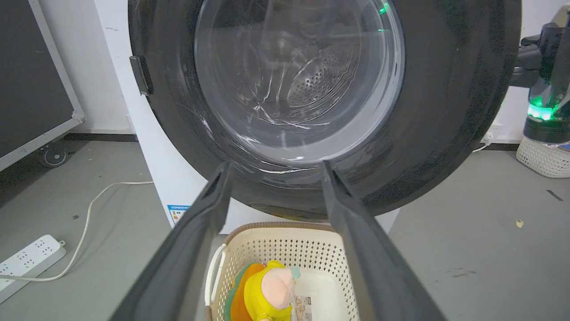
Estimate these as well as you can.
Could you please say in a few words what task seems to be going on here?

Apparently loading or unloading laundry

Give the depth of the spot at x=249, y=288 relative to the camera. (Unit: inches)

16.4 inches

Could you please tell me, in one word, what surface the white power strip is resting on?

Floor

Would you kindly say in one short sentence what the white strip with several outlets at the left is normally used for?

It is used to supply electricity to several plugged-in devices at once.

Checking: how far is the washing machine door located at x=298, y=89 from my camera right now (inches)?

16.5 inches

